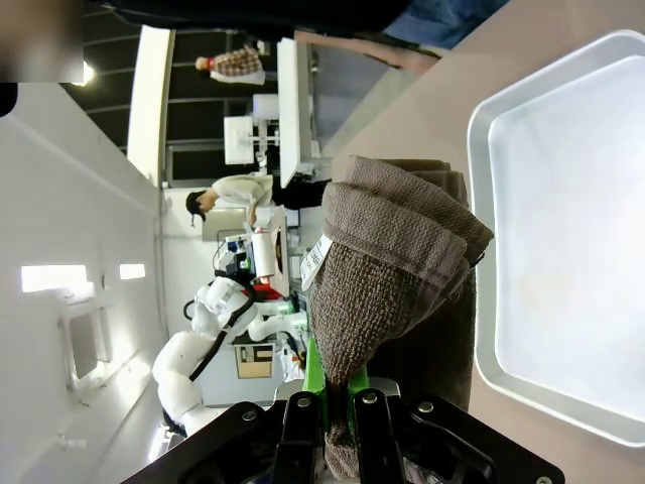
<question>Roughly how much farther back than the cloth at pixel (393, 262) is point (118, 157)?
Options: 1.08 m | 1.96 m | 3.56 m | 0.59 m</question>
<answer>3.56 m</answer>
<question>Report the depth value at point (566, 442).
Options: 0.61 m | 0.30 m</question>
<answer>0.30 m</answer>
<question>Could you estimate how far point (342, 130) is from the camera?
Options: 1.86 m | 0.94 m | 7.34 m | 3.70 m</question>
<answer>3.70 m</answer>
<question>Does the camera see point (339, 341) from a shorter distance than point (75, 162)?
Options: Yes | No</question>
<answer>Yes</answer>
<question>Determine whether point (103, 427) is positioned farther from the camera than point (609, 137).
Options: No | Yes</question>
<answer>Yes</answer>
